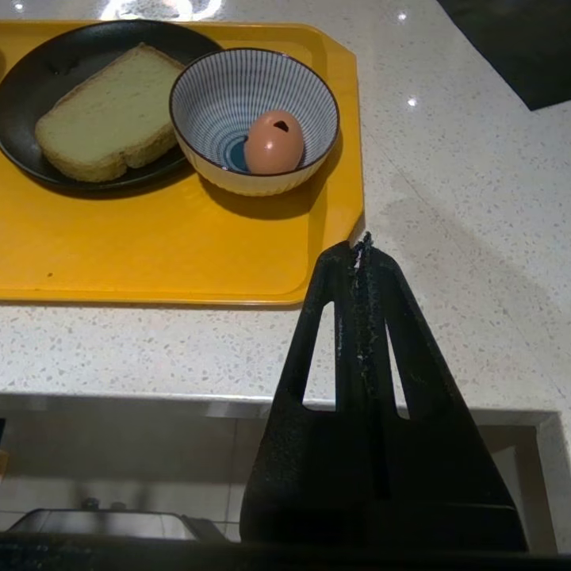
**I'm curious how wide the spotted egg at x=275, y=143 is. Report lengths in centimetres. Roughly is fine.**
4

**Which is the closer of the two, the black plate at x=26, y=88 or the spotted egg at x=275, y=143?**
spotted egg

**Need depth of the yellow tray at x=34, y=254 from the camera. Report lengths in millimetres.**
367

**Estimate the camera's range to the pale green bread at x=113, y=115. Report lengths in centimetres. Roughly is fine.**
40

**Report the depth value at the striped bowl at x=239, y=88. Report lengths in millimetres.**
377

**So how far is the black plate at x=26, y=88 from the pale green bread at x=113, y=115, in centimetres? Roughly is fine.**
10

